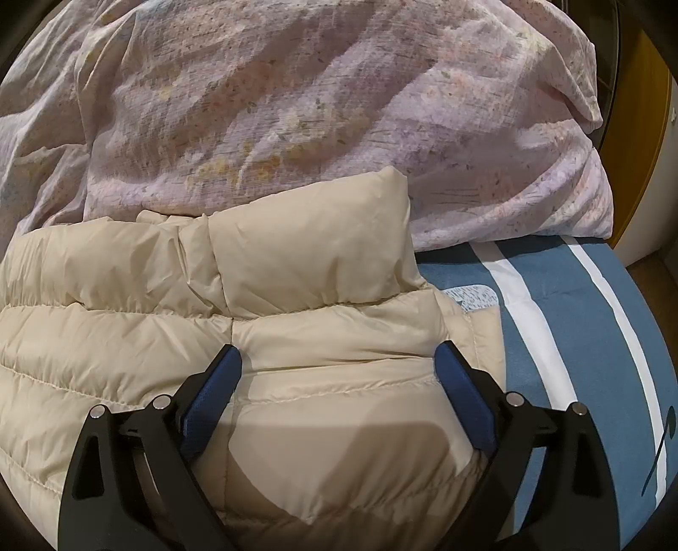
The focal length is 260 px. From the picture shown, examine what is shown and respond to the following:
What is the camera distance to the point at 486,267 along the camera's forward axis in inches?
6.68

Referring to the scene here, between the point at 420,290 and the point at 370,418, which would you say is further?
the point at 420,290

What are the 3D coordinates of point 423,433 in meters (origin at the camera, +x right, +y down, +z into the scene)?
(0.033, 0.061, 0.084)

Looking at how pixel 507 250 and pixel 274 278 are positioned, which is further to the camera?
pixel 507 250

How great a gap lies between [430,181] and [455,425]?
0.406 ft

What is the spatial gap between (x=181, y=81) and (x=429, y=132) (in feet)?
0.47

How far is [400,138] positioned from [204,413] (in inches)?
5.90

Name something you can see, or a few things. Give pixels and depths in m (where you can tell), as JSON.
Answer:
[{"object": "blue striped cover", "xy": [572, 322]}, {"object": "care label", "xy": [469, 299], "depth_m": 0.153}]

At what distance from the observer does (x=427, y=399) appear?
0.311 feet

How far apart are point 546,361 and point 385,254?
0.13m

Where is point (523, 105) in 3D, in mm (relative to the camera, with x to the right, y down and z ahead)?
(105, -97, 96)

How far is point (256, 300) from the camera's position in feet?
0.40

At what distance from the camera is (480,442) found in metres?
0.06

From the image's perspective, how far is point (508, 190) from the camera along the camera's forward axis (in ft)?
0.45

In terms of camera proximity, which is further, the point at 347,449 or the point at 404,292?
the point at 404,292

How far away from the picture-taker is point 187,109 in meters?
0.11

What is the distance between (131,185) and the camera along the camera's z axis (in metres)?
0.14

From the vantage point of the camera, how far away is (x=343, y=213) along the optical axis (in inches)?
4.13
